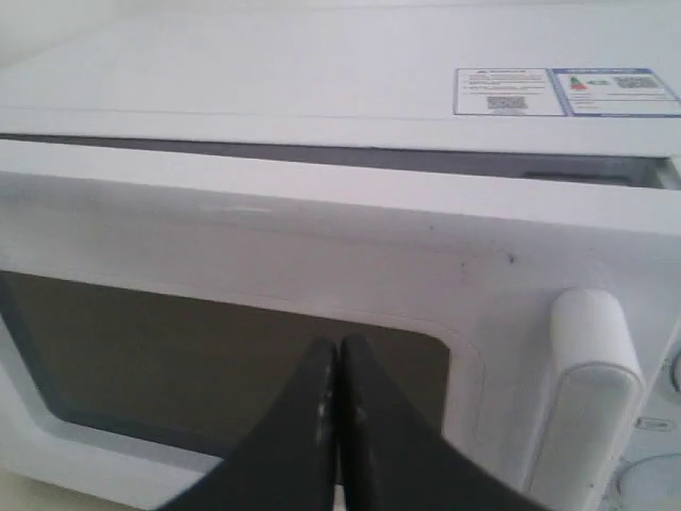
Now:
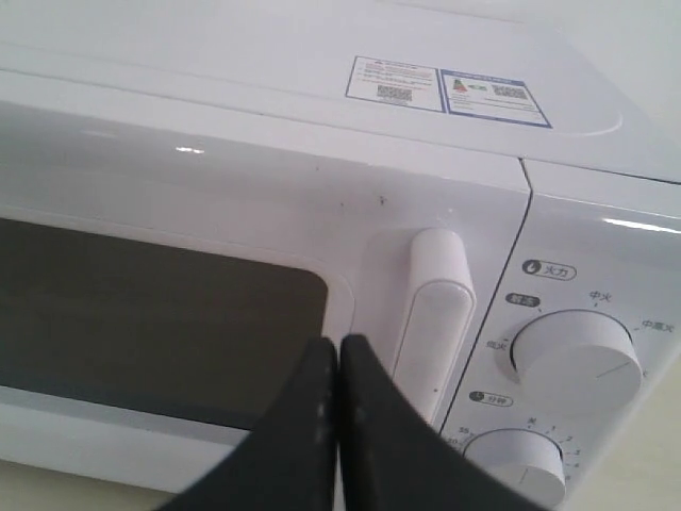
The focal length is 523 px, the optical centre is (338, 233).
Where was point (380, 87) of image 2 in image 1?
[490, 99]
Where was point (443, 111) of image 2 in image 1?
[565, 115]
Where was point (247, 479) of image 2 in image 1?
on the gripper
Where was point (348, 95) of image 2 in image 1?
[457, 112]
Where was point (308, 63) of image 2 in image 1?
[409, 83]
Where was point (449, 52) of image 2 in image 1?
[556, 47]
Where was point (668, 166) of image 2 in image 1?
out of view
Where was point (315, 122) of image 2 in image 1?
[429, 147]
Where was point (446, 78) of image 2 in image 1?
[560, 77]
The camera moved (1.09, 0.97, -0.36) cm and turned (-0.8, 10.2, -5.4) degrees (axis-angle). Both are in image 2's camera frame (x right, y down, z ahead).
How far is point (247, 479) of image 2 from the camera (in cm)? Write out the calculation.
Same point in image 1: it moves with the camera, so can't triangulate
Estimated depth ≈ 6.6 cm
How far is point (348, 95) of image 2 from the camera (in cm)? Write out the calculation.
Same point in image 1: (457, 112)
Lens distortion: small
Corrected for the turn = (457, 112) rotated by (0.8, -10.2, 5.4) degrees = (373, 115)
Shift in x = 373 − 348 = 25 px
Pixels from centre = 373 − 338 = 35 px
Depth = (focal length × move right − pixels from centre × move ahead) / shift = (523 × 1.09 − 35 × (-0.36)) / 25 = (570.07 − (-12.6)) / 25 = 582.67 / 25 = 23.3 cm
